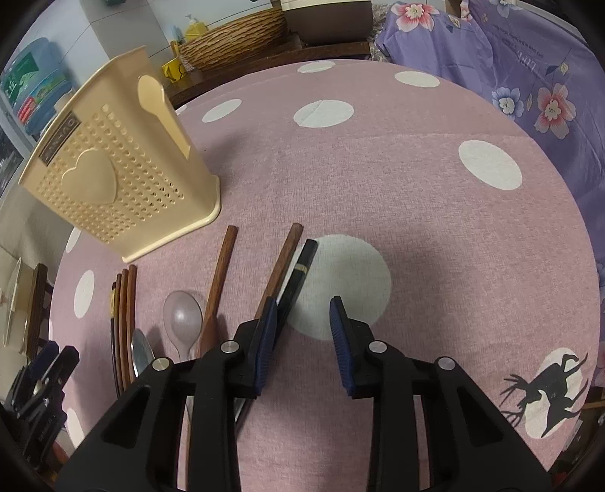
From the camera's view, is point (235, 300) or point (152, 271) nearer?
point (235, 300)

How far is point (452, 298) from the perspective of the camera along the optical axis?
0.378 feet

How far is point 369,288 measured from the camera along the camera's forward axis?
13.2 cm

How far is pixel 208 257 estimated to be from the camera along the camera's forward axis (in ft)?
0.562

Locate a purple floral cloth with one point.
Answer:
(529, 68)

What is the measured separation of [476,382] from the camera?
86mm

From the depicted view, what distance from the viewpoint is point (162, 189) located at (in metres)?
0.149

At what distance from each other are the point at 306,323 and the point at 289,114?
23.8 cm

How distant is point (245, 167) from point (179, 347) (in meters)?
0.172

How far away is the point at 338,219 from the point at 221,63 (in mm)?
685

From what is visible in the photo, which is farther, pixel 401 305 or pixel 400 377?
pixel 401 305

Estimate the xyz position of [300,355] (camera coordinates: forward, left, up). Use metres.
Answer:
(0.122, 0.002, -0.063)

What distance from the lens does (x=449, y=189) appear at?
15.2 centimetres

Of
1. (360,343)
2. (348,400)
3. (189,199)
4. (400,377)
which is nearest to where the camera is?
(400,377)

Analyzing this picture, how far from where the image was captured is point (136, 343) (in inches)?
4.94

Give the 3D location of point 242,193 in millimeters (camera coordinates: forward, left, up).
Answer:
(197, 53, 44)

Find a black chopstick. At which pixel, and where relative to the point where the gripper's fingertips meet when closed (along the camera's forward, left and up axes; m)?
(299,273), offset (0.014, 0.003, 0.019)

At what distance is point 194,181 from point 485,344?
229 millimetres

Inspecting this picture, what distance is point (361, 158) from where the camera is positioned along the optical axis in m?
0.186
